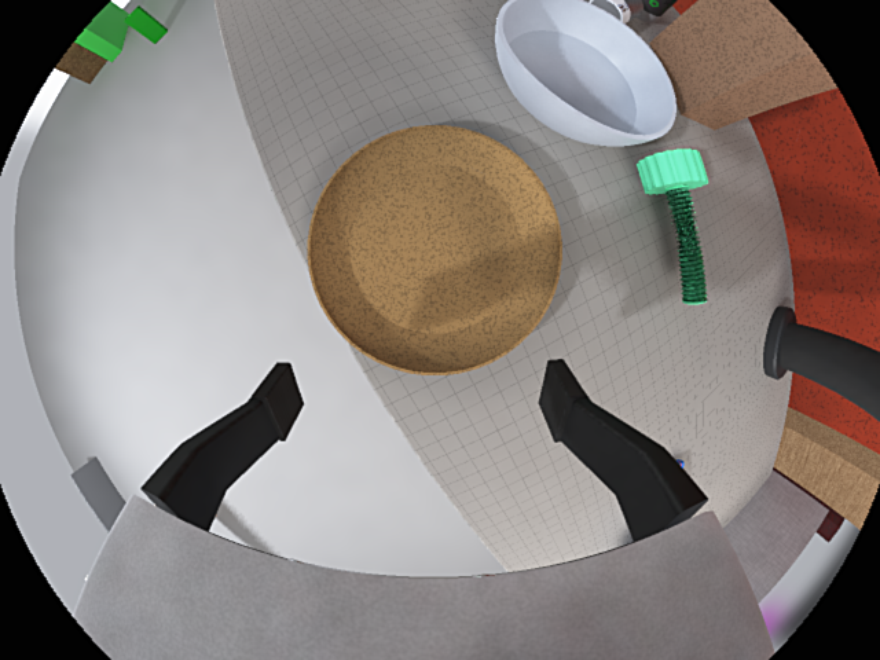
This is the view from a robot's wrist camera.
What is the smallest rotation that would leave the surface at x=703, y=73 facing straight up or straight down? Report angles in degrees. Around 90 degrees
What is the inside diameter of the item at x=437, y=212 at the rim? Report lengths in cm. Around 13.2 cm
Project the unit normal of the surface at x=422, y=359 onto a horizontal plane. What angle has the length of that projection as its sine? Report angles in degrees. Around 32 degrees
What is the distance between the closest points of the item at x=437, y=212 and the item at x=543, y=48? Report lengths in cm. Around 3.2 cm
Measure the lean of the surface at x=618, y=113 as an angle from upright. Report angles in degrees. Around 90 degrees
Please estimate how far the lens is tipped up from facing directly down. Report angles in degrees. Around 11 degrees
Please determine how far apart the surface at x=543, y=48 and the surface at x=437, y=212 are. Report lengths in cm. Around 15.2 cm
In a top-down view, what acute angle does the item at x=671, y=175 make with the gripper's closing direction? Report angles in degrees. Around 77 degrees
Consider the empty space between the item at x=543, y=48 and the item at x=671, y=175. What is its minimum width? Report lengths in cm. Around 0.8 cm
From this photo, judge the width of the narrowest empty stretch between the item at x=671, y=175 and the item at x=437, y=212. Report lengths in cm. Around 7.2 cm
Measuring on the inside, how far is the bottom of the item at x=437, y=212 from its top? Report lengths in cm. Around 1.2 cm
